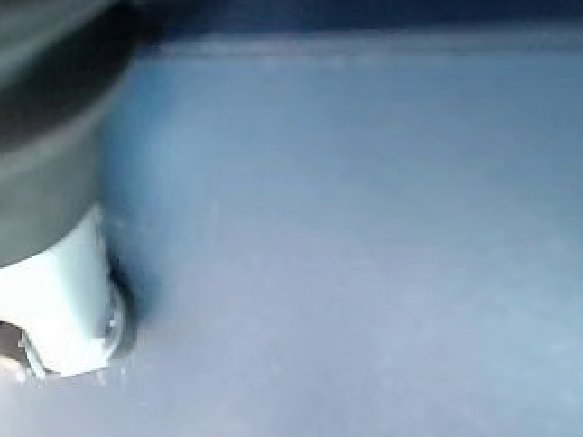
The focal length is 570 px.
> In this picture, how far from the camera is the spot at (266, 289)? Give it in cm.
7.9
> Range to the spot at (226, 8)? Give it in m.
0.067
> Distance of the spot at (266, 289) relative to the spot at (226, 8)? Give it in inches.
1.4
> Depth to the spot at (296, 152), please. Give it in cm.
7.2
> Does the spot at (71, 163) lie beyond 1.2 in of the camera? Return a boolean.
True
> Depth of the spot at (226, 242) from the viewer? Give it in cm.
7.7
